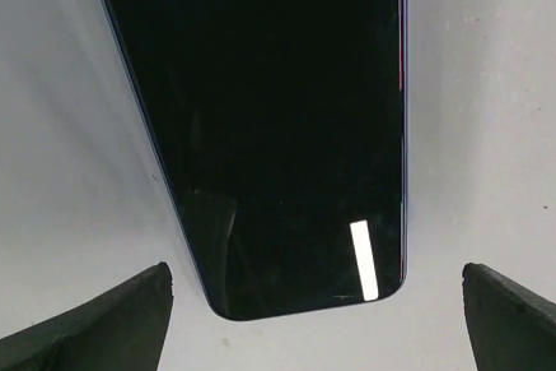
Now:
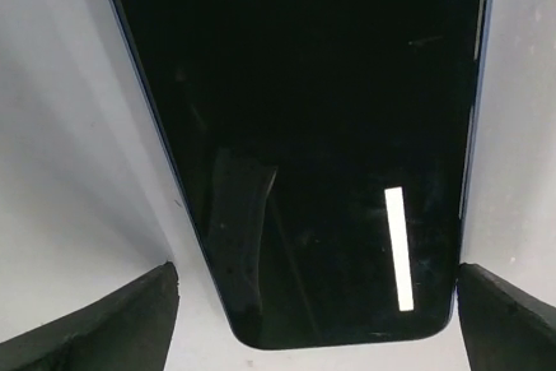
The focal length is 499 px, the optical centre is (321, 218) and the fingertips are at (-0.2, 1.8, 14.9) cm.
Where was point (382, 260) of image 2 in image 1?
[339, 221]
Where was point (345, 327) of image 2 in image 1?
[310, 291]
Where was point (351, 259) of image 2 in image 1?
[312, 220]
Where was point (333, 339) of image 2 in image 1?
[301, 305]
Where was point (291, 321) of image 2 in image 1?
[262, 289]
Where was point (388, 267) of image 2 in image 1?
[345, 227]
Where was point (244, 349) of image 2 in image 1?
[220, 326]
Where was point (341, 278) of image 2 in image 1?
[304, 240]
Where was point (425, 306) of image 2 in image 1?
[382, 264]
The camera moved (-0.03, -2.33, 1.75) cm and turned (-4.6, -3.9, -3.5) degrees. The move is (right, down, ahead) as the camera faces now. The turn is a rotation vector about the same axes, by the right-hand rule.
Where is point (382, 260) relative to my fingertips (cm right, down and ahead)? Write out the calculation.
In image 1: (339, 221)
Lens distortion: small
Without the rotation = (339, 221) rotated by (4.6, 3.9, 3.5) degrees = (374, 183)
Parallax in y = 183 - 260 = -77 px
Pixels from centre = 183 - 218 = -35 px
Depth = (focal length · move down - pixels from centre · move ahead) / parallax = (499 · (-2.33) - (-35) · 1.75) / (-77) = (-1162.67 - (-61.25)) / (-77) = -1101.42 / (-77) = 14.3 cm
Right of the camera = (x - centre x) · depth / focal length = (382 - 321) · 14.3 / 499 = 1.7 cm
Down from the camera = (y - centre y) · depth / focal length = (260 - 218) · 14.3 / 499 = 1.2 cm
Offset = (right, down, depth) - fingertips = (1.7, 1.2, 14.3) - (-0.2, 1.8, 14.9) = (1.9, -0.6, -0.6) cm
Would closing now pinch that exact spot? yes
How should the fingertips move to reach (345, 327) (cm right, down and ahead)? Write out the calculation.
In image 1: (310, 291)
Lens distortion: small
Without the rotation = (310, 291) rotated by (4.6, 3.9, 3.5) degrees = (341, 251)
Parallax in y = 251 - 327 = -76 px
Pixels from centre = 251 - 218 = 33 px
Depth = (focal length · move down - pixels from centre · move ahead) / parallax = (499 · (-2.33) - 33 · 1.75) / (-76) = (-1162.67 - 57.75) / (-76) = -1220.42 / (-76) = 16.1 cm
Right of the camera = (x - centre x) · depth / focal length = (345 - 321) · 16.1 / 499 = 0.8 cm
Down from the camera = (y - centre y) · depth / focal length = (327 - 218) · 16.1 / 499 = 3.5 cm
Offset = (right, down, depth) - fingertips = (0.8, 3.5, 16.1) - (-0.2, 1.8, 14.9) = (1.0, 1.7, 1.2) cm
Would closing now pinch that exact spot? no
